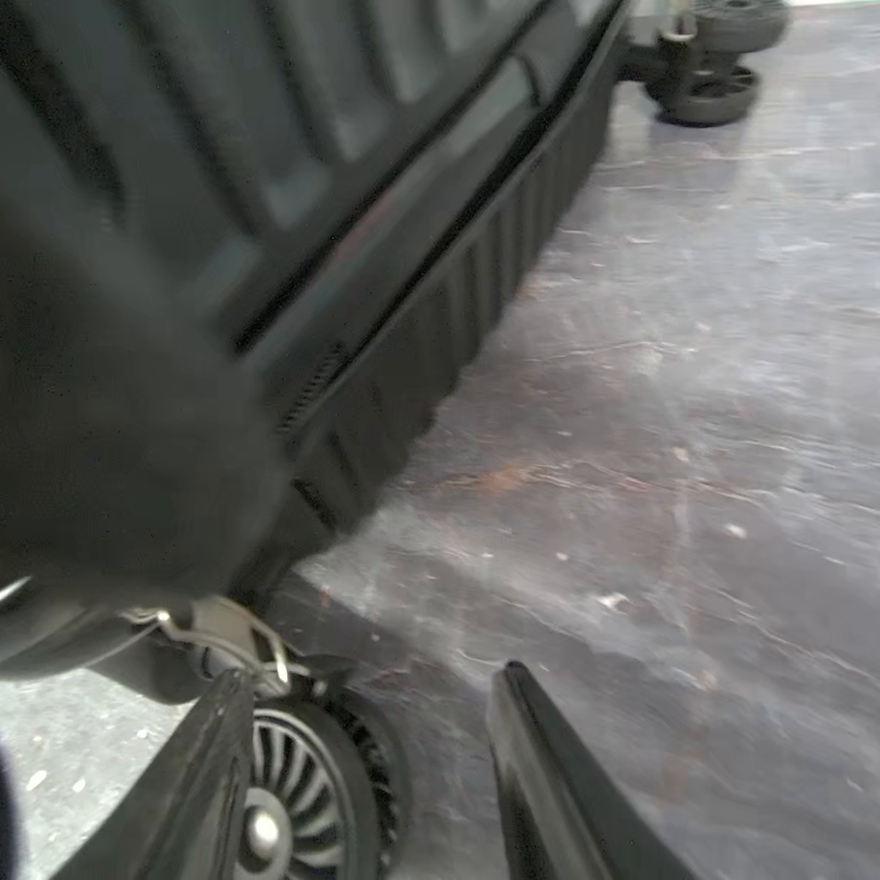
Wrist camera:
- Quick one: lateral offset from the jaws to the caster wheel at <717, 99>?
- 7.6 in to the right
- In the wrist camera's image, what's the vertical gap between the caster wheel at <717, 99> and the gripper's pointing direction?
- 4.7 in up
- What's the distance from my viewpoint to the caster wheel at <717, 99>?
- about 11.0 in
